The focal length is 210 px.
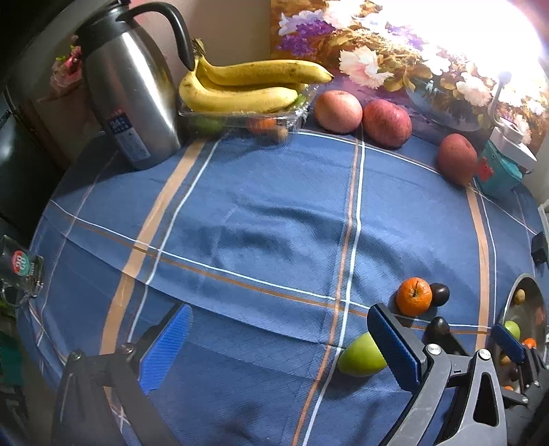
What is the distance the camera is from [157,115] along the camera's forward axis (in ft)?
0.708

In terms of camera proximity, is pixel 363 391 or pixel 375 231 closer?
pixel 363 391

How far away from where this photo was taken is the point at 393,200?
0.228 m

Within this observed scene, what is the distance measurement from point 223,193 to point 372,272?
187 millimetres

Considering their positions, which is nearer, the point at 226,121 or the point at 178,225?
the point at 178,225

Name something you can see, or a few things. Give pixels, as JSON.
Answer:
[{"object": "glass mug", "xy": [20, 271]}, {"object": "steel kettle", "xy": [126, 89]}, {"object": "clear tray", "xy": [233, 121]}]

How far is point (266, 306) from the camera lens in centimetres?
18.7

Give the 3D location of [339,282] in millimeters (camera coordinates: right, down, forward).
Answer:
(59, 40, 194)

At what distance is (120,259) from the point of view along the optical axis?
0.209 m

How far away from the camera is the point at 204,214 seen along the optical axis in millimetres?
228

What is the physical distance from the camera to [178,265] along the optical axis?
205mm

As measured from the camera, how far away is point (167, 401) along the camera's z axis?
146 mm

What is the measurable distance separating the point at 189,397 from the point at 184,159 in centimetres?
30.2

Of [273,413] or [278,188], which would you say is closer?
[273,413]

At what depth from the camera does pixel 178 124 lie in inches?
10.25

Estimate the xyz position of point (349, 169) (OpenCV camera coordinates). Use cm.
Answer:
(9.2, -9.2, 24.9)

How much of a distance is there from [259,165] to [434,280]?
0.832ft

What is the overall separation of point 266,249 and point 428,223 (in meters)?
0.201
